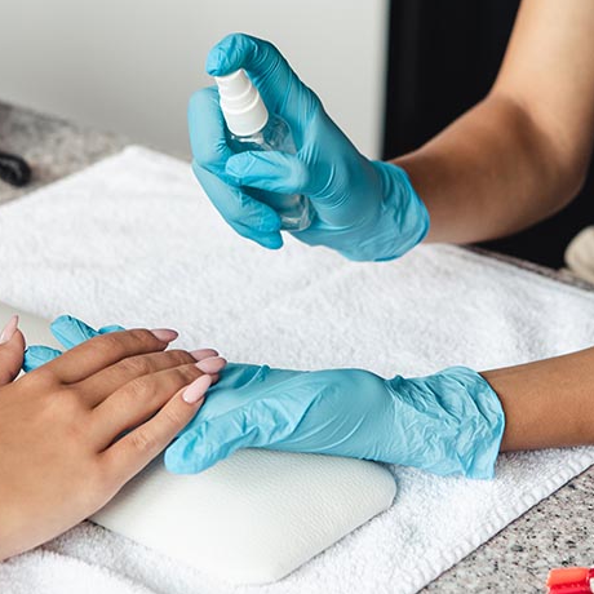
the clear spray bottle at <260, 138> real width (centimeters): 2.9
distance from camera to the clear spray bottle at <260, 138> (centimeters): 102.5
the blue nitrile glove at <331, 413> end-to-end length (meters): 0.224
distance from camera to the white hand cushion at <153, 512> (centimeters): 90.0
